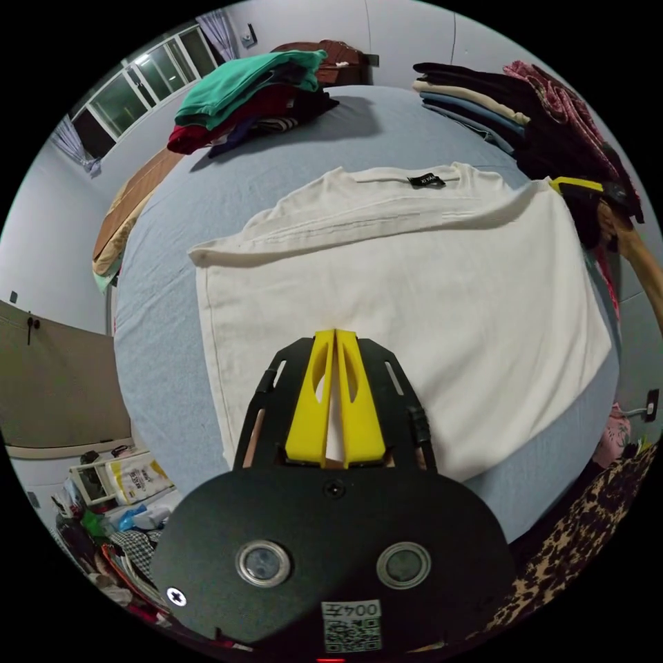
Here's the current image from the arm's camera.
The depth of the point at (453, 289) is 6.4 in.
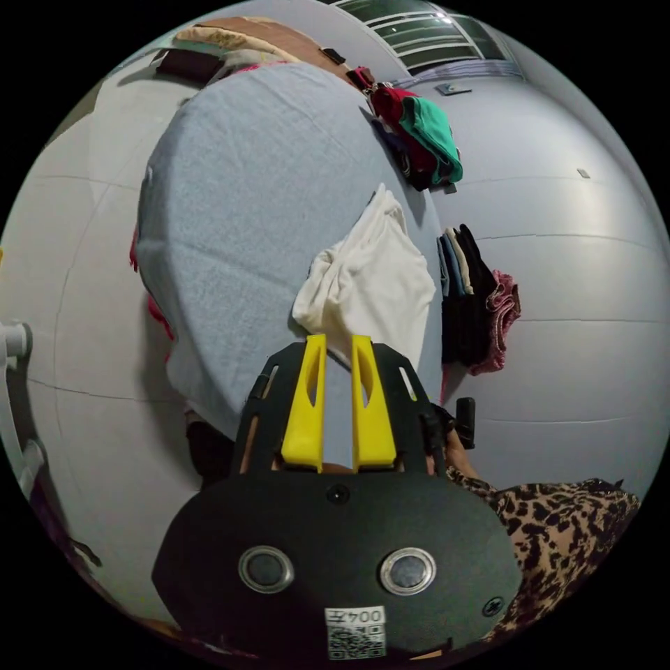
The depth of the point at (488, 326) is 25.3 in.
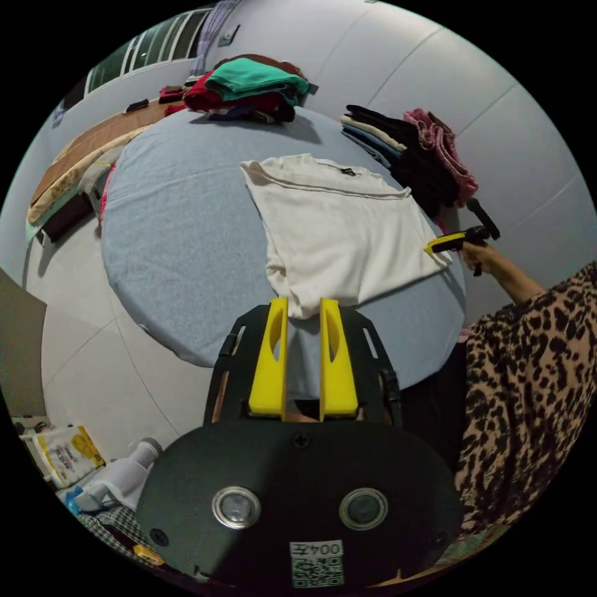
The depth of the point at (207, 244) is 7.8 in.
